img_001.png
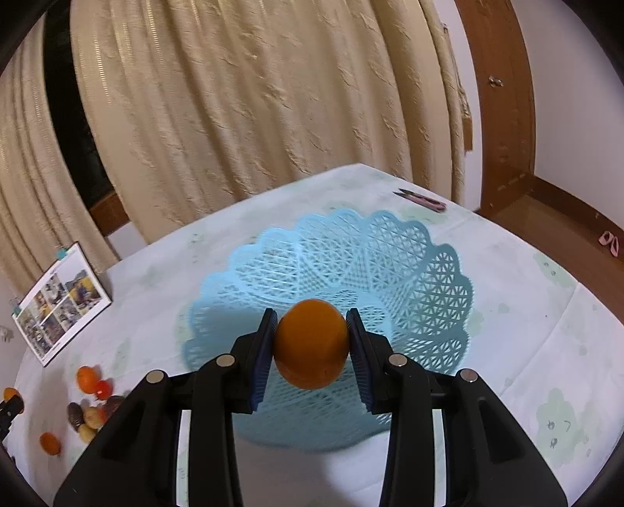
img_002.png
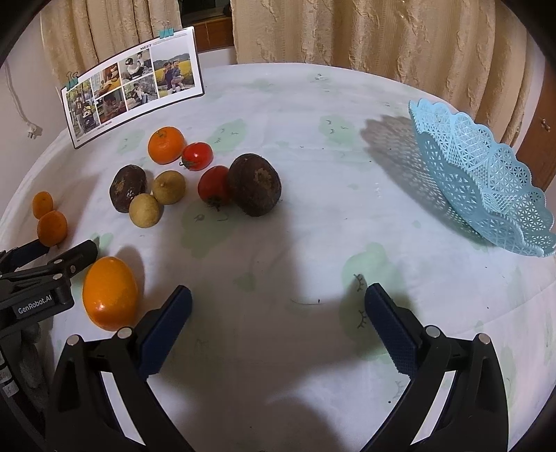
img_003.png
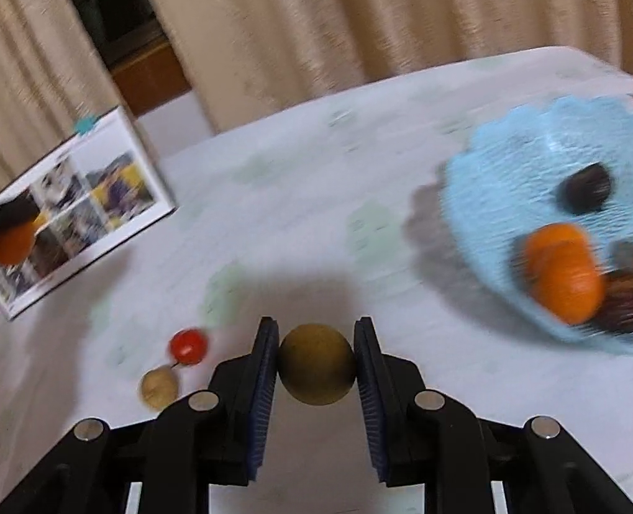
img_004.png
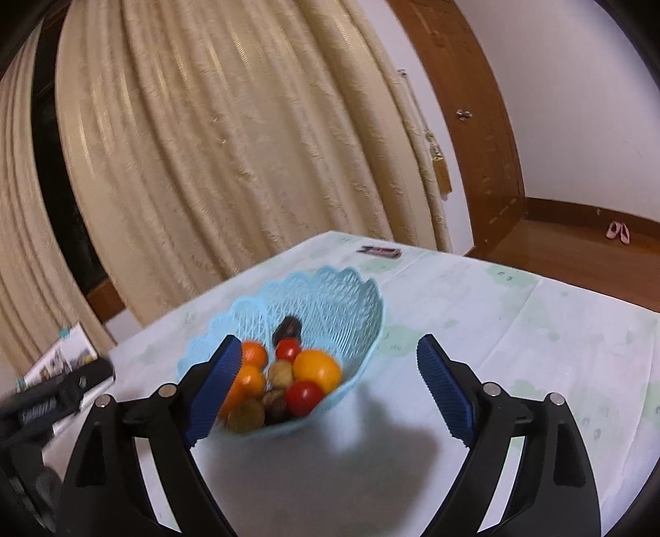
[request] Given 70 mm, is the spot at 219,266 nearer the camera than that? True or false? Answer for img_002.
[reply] False.
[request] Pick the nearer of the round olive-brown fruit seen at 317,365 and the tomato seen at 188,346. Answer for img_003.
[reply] the round olive-brown fruit
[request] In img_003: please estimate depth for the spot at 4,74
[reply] Roughly 466 mm from the viewpoint.
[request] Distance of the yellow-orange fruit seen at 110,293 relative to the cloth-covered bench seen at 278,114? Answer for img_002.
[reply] Best guess: 251 mm.
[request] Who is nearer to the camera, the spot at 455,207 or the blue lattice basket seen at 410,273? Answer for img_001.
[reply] It looks like the blue lattice basket seen at 410,273 is nearer.
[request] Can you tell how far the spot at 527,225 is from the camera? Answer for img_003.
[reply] About 227 mm.
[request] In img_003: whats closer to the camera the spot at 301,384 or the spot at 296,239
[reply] The spot at 301,384, it seems.
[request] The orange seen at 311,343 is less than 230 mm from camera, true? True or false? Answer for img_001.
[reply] True.
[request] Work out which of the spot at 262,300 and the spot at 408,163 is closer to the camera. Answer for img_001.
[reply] The spot at 262,300, by the look of it.
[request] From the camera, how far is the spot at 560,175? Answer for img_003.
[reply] Looks like 237 mm.
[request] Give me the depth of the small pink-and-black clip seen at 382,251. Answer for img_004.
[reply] About 407 mm.
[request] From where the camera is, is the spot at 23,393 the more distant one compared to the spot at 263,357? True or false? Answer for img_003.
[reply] True.
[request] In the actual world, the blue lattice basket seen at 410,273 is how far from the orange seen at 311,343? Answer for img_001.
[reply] They're about 130 mm apart.
